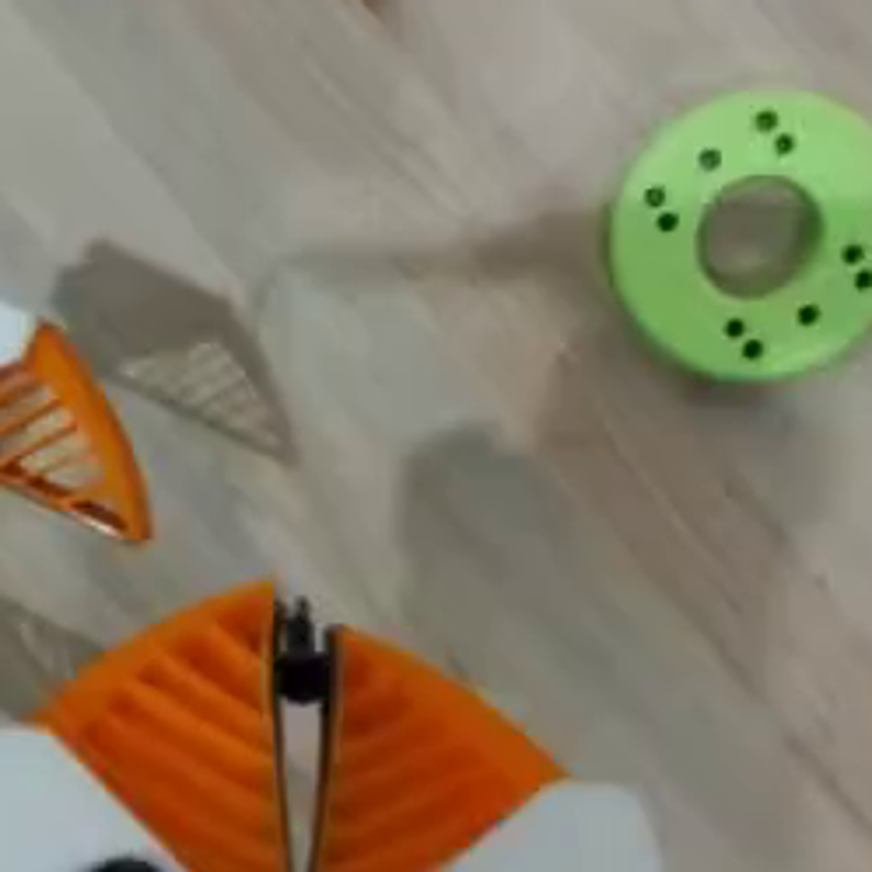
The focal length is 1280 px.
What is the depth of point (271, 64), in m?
0.432
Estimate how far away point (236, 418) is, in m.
0.463
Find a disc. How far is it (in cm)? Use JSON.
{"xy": [754, 145], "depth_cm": 39.2}
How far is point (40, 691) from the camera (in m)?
0.507
